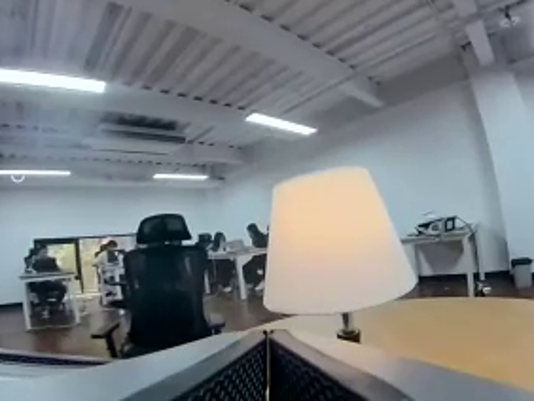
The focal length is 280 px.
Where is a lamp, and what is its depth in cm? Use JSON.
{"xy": [336, 244], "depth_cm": 32.2}
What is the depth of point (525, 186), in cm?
265.7
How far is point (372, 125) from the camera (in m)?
4.210
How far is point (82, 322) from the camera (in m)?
3.414
